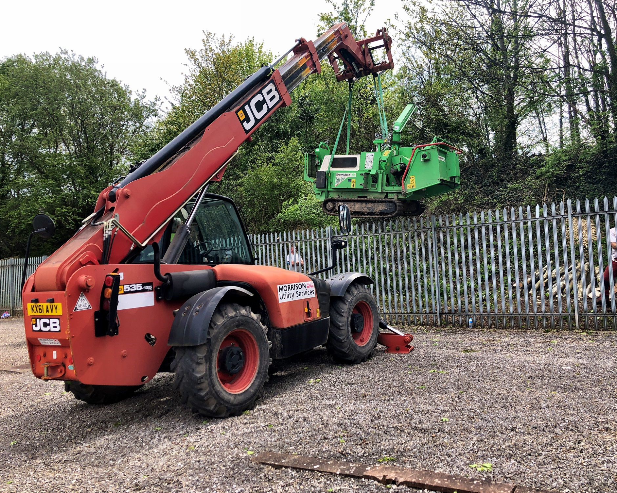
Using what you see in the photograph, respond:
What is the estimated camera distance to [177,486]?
2882 millimetres

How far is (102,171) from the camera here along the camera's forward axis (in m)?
25.2

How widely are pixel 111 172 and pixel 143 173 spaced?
76.3 ft

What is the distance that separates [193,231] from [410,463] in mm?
3115

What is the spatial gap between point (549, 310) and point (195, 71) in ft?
81.6

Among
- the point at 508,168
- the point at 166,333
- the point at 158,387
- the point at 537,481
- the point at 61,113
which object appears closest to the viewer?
the point at 537,481

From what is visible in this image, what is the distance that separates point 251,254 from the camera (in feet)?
18.6

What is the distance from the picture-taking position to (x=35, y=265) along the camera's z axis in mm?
16648

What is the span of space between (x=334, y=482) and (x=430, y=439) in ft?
2.98

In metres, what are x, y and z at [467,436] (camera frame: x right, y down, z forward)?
(1.13, 1.35, 3.33)

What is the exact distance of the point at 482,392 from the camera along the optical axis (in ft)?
14.4

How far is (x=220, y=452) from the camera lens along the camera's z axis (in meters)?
3.34

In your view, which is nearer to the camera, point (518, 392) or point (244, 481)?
point (244, 481)

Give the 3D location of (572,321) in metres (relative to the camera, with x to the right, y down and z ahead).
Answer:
(4.37, 1.24, 7.76)

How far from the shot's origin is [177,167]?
4492 mm

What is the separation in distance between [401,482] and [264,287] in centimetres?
251

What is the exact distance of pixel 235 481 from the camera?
2887 mm

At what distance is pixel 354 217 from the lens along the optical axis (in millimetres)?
12291

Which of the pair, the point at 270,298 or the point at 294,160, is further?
the point at 294,160

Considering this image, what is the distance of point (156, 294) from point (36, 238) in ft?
82.3

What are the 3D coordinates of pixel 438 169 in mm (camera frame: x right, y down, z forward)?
(2743, -1632, 9840)

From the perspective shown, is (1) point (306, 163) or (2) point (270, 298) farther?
(1) point (306, 163)

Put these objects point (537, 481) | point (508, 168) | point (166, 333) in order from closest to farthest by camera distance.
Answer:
point (537, 481) → point (166, 333) → point (508, 168)
